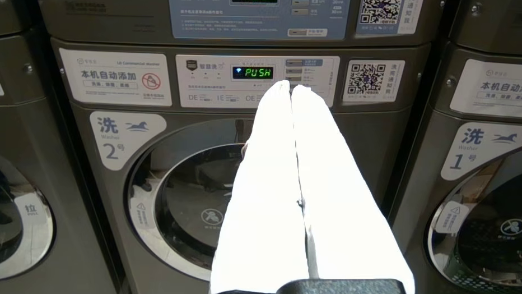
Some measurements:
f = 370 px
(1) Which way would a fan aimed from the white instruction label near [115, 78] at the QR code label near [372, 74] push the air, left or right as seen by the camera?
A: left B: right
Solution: B
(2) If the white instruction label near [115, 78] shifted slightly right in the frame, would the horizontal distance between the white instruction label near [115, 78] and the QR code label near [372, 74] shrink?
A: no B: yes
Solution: B
